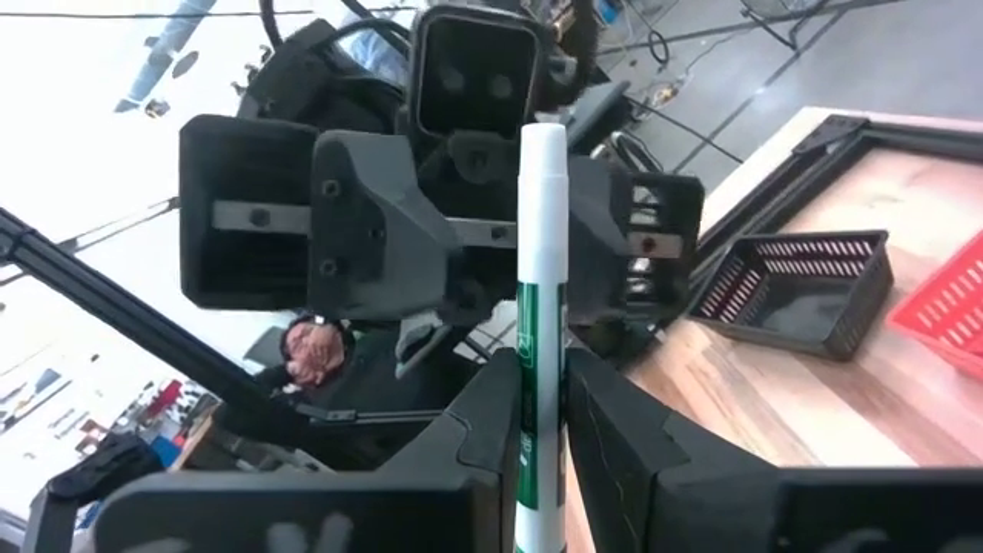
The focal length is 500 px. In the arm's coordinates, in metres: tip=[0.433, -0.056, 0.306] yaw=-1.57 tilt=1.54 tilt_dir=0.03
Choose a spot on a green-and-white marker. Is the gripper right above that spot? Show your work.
Green-and-white marker: pixel (539, 277)
Going straight down, the gripper lands: below the picture
Offset right in the picture ≈ 0.014 m
Offset up in the picture ≈ -0.004 m
Picture right, in the arm's axes = (cos(yaw), sin(yaw)) = (cos(-1.57), sin(-1.57)) = (0.001, -1.000)
Picture up, in the arm's axes = (-sin(yaw), cos(yaw)) = (1.000, 0.001)
Move = offset right × picture right + offset up × picture up = 0.014 × (0.001, -1.000) + (-0.004) × (1.000, 0.001) = (-0.004, -0.014) m
Goal = tip + move = (0.433, -0.056) + (-0.004, -0.014) = (0.429, -0.070) m
Length of the move = √((-0.004)² + (-0.014)²) = 0.015 m
Lined up (within 0.02 m)? 0.015 < 0.02, so yes
